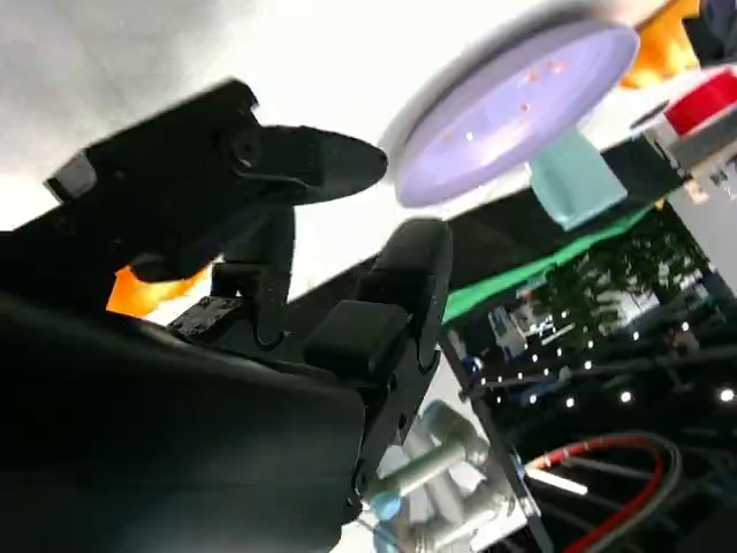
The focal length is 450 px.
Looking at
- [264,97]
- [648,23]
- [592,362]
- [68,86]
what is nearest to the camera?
[68,86]

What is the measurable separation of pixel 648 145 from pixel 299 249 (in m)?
0.967

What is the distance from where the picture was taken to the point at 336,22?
181 millimetres

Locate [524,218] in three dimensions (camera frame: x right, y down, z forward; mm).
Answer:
(340, -137, 986)

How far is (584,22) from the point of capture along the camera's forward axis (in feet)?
0.821

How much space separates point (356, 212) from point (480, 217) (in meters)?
0.622

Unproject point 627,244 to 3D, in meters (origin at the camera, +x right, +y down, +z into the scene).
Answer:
(2.143, -0.300, 3.728)

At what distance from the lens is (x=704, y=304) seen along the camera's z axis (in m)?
4.137

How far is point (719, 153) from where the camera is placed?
1.595 metres

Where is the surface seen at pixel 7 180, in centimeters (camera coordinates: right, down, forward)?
(-14.2, -3.9, 17.5)

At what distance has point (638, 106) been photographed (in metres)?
0.571

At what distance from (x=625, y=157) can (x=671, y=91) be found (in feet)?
1.519

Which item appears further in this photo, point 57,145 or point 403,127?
point 403,127

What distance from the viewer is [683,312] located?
4268 mm

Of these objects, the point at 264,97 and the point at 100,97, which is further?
the point at 264,97

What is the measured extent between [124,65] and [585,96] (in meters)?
0.343

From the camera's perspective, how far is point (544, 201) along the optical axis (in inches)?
20.13

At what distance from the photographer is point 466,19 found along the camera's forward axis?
0.723ft

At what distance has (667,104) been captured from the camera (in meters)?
0.642

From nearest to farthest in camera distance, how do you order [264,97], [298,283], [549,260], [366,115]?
[264,97]
[366,115]
[298,283]
[549,260]

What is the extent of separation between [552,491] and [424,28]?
5191 millimetres

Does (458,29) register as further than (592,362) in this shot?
No

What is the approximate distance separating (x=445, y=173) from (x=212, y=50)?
0.873 feet
